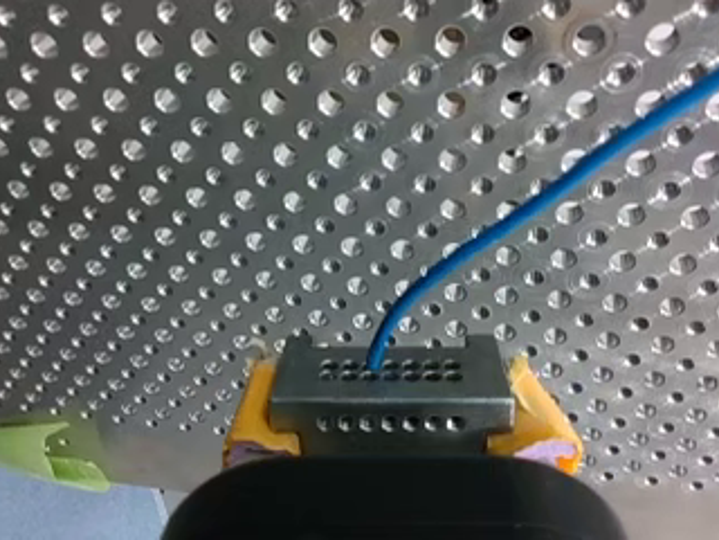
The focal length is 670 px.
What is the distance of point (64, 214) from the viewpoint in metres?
0.290

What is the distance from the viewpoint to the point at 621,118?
20.9 centimetres

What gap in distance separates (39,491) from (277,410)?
0.435 metres

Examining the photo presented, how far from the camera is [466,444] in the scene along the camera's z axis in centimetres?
11.5

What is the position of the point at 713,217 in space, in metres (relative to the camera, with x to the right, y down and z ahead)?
(0.117, -0.018, 0.223)

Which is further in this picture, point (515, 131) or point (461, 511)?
point (515, 131)

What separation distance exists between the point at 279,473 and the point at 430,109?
163 millimetres

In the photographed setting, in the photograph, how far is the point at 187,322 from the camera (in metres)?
0.317

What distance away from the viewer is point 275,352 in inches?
12.46

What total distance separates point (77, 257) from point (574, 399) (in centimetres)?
22.8

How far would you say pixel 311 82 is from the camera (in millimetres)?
225

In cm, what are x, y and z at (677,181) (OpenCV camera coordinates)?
(10.3, -2.9, 21.8)

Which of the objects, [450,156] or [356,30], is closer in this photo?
[356,30]

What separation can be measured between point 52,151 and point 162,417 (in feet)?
0.537

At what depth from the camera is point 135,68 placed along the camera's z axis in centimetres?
24.1

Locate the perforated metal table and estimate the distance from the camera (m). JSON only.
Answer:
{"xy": [122, 169], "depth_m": 0.272}

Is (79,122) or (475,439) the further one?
(79,122)

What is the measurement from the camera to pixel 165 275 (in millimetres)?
300
